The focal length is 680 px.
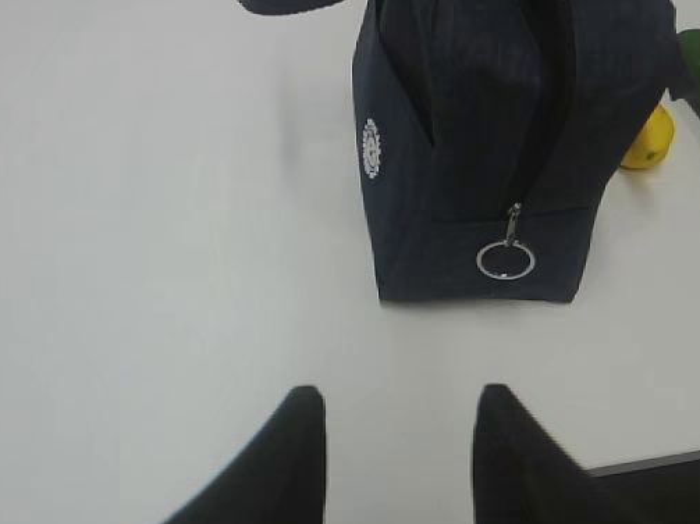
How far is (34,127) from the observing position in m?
0.501

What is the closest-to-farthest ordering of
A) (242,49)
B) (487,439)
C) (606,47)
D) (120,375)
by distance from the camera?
(487,439)
(606,47)
(120,375)
(242,49)

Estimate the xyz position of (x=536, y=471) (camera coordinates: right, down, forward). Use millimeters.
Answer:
(24, 27, 87)

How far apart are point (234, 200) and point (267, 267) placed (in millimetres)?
61

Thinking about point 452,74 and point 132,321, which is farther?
point 132,321

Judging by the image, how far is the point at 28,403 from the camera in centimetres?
38.2

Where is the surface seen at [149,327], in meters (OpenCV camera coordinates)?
(-0.117, 0.038, 0.409)

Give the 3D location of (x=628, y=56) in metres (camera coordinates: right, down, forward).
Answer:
(0.120, -0.089, 0.291)

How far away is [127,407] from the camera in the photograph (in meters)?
0.381

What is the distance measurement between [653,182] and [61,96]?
0.437 meters

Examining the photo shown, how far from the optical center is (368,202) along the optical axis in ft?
1.425

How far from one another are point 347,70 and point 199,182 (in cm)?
15.8

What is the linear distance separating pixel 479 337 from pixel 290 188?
16.7cm

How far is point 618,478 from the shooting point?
368 mm

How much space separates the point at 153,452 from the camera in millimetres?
367

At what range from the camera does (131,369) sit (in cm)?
39.4

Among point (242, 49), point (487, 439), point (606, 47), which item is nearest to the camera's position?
point (487, 439)

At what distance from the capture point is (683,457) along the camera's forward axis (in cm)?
36.7

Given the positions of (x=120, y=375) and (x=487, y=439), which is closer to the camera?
(x=487, y=439)

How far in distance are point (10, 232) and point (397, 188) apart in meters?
0.251

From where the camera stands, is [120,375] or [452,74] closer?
[452,74]

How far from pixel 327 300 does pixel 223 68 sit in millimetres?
229

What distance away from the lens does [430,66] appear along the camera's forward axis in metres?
0.301
